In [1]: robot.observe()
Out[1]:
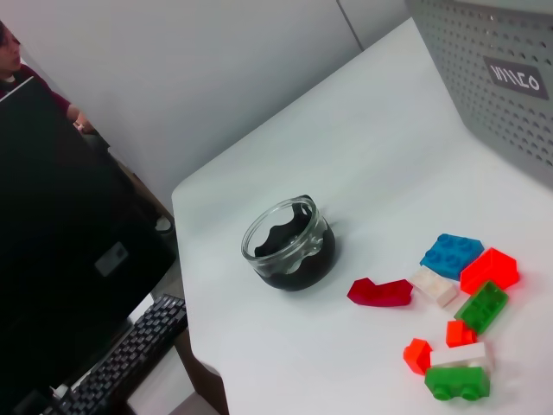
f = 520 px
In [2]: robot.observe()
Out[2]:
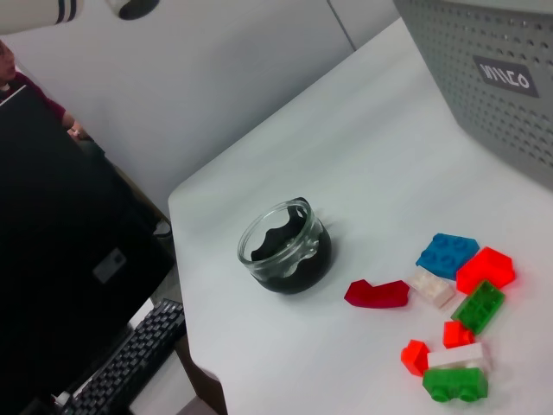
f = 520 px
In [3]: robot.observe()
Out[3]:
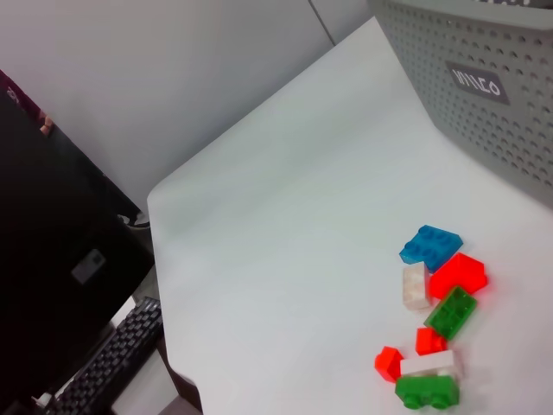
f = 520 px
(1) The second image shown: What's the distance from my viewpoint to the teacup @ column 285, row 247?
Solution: 46.0 cm.
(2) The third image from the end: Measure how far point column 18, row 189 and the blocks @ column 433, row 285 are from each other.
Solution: 53.9 cm.
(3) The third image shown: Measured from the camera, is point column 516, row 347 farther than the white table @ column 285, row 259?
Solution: Nope.
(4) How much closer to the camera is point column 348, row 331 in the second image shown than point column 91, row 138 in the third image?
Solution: 38.0 cm.
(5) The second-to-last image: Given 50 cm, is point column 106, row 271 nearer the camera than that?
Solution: Nope.
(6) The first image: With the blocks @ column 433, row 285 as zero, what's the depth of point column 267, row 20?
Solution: 41.2 cm.
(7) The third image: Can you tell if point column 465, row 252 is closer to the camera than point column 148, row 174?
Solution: Yep.
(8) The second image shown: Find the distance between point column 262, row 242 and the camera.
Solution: 46.8 cm.
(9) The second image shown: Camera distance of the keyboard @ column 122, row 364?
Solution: 85.9 cm.
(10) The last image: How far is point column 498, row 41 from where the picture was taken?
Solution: 25.6 cm.
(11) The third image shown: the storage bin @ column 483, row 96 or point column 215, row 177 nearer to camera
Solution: The storage bin @ column 483, row 96.
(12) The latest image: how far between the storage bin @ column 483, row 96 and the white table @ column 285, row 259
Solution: 23.2 cm.
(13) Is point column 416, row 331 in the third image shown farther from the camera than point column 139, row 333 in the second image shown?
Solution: Nope.
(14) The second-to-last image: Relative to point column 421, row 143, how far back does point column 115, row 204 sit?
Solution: 24.7 cm.
